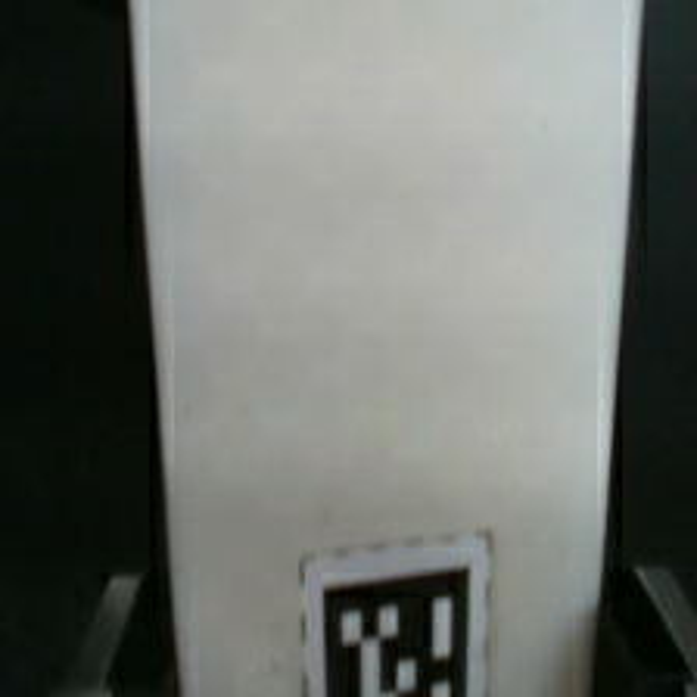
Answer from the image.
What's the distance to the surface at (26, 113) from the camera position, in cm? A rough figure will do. 20 cm
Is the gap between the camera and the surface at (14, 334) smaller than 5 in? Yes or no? no
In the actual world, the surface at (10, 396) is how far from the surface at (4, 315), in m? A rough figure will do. 0.02 m
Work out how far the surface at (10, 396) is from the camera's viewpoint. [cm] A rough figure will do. 21 cm
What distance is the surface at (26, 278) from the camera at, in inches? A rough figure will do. 8 in
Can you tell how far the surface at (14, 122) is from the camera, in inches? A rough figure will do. 8 in
